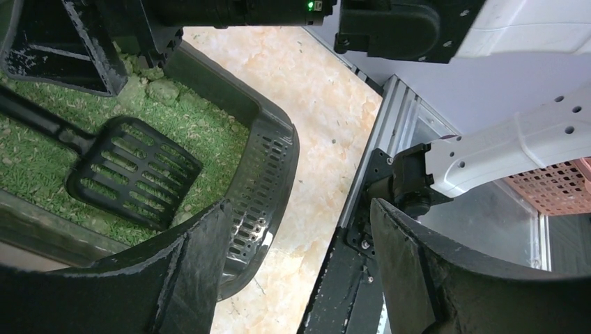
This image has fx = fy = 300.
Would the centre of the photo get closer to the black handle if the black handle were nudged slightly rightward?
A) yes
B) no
A)

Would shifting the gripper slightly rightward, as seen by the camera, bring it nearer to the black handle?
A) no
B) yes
A)

